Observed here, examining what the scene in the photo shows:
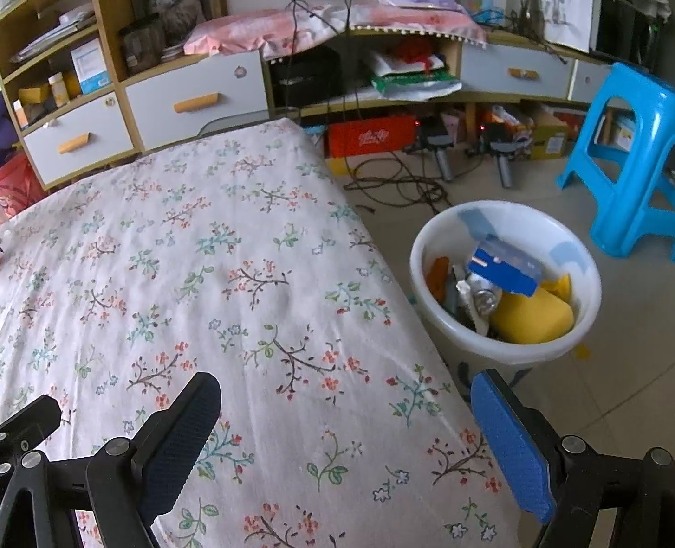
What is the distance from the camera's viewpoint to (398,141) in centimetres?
92.6

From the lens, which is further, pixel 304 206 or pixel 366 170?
pixel 366 170

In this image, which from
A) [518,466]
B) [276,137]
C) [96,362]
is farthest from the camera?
[276,137]

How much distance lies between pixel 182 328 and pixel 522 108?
1.21 meters

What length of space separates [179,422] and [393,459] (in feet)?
0.46

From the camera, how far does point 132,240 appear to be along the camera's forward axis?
31.2 centimetres

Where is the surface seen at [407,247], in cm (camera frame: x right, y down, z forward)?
(15.1, -5.7, 68.3)

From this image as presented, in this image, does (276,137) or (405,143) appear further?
(405,143)

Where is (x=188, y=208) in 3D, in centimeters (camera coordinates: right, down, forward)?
(-17.4, -7.6, 33.9)

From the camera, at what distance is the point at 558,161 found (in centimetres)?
89.7

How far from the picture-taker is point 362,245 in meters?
0.28

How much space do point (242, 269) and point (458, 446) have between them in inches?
8.55

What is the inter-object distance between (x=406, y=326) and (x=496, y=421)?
143 millimetres

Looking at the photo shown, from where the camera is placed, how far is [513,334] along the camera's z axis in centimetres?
26.9

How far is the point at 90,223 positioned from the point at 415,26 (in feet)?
2.83

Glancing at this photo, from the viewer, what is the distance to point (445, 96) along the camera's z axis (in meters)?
0.80

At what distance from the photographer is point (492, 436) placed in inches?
3.27

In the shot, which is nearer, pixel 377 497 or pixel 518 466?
pixel 518 466

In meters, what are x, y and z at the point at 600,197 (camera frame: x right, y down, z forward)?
(0.677, -0.200, 0.606)

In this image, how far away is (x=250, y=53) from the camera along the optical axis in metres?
0.61

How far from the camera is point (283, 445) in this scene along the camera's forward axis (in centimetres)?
17.9

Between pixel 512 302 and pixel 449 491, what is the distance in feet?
0.63

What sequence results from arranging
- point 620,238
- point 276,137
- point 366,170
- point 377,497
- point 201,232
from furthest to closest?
point 366,170 → point 620,238 → point 276,137 → point 201,232 → point 377,497
